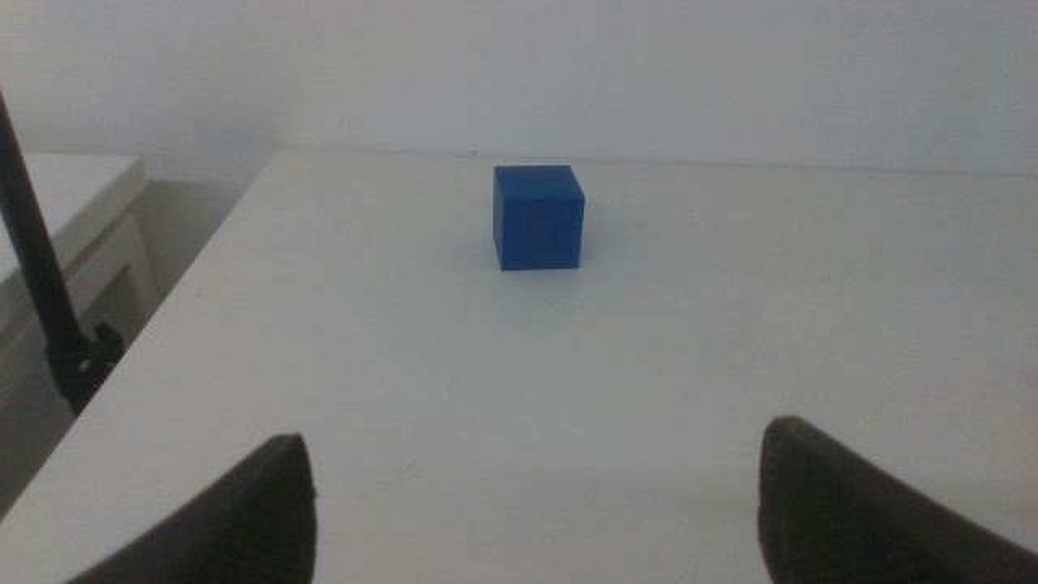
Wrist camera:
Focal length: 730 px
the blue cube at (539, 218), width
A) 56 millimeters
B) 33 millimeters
A)

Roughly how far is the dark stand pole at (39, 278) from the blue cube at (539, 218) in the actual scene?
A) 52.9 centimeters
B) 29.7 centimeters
B)

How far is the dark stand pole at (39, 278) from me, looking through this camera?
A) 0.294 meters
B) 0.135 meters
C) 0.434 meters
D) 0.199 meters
C)

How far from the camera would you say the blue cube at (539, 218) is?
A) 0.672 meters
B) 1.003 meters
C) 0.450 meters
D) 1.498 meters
C)

